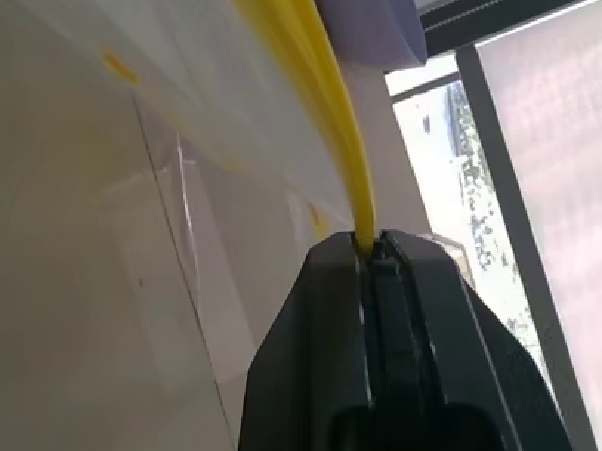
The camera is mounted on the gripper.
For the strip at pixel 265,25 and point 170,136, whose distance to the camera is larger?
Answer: Point 170,136.
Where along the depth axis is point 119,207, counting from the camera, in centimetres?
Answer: 19.2 centimetres.
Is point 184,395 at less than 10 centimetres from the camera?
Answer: No.
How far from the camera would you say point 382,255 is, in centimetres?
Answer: 8.2 centimetres.
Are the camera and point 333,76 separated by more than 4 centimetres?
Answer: Yes.
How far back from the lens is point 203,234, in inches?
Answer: 9.0 inches.
